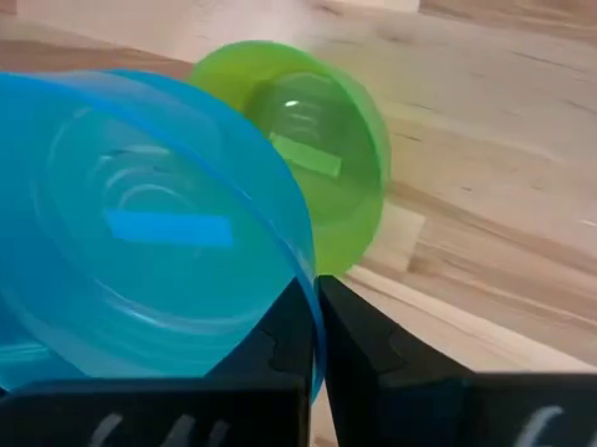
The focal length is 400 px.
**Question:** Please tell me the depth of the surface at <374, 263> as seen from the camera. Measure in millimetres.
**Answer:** approximately 230 millimetres

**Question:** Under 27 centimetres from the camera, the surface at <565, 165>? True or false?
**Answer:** true

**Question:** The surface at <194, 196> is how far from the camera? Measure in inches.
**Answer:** approximately 4.4 inches

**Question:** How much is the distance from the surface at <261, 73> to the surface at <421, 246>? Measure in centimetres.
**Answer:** approximately 12.2 centimetres

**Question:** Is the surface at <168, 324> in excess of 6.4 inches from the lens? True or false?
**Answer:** false

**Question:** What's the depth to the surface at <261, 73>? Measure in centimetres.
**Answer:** approximately 20.8 centimetres

